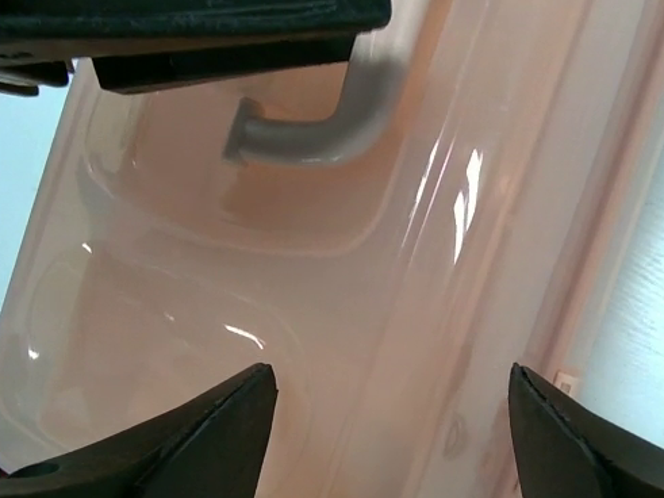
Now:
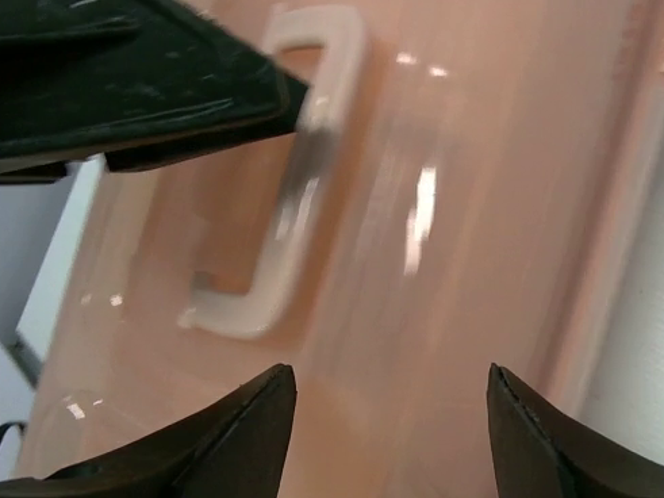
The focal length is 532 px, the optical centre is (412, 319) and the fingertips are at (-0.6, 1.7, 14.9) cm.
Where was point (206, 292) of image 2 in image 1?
[260, 122]
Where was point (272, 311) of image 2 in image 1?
[354, 145]
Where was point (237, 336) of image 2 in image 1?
[303, 166]
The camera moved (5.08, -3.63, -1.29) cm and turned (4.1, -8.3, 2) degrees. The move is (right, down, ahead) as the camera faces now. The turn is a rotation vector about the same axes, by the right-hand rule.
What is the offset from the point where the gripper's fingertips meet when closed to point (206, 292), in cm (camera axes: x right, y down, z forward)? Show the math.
Match in image 1: (260, 122)
Lens distortion: small
With the camera's turn undone = (260, 122) rotated by (-4.1, 8.3, -2) degrees = (337, 173)
Shift in x = 337 - 206 = 131 px
Pixels from centre = 337 - 412 = -75 px
Depth = (focal length * move right - pixels from centre * move ahead) / shift = (532 * 5.08 - (-75) * (-1.29)) / 131 = (2702.56 - 96.75) / 131 = 2605.81 / 131 = 19.9 cm
Right of the camera = (x - centre x) * depth / focal length = (206 - 412) * 19.9 / 532 = -7.7 cm
Down from the camera = (y - centre y) * depth / focal length = (292 - 319) * 19.9 / 532 = -1.0 cm
From the fingertips = (right, down, depth) - fingertips = (-7.7, -1.0, 19.9) - (-0.6, 1.7, 14.9) = (-7.1, -2.7, 5.0) cm
Is that point where the fingertips would close? no
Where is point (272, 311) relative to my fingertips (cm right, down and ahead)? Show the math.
Match in image 1: (354, 145)
Lens distortion: small
With the camera's turn undone = (354, 145) rotated by (-4.1, 8.3, -2) degrees = (426, 188)
Shift in x = 426 - 272 = 154 px
Pixels from centre = 426 - 412 = 14 px
Depth = (focal length * move right - pixels from centre * move ahead) / shift = (532 * 5.08 - 14 * (-1.29)) / 154 = (2702.56 - (-18.06)) / 154 = 2720.62 / 154 = 17.7 cm
Right of the camera = (x - centre x) * depth / focal length = (272 - 412) * 17.7 / 532 = -4.7 cm
Down from the camera = (y - centre y) * depth / focal length = (311 - 319) * 17.7 / 532 = -0.3 cm
From the fingertips = (right, down, depth) - fingertips = (-4.7, -0.3, 17.7) - (-0.6, 1.7, 14.9) = (-4.1, -2.0, 2.8) cm
Is that point where the fingertips would close? no
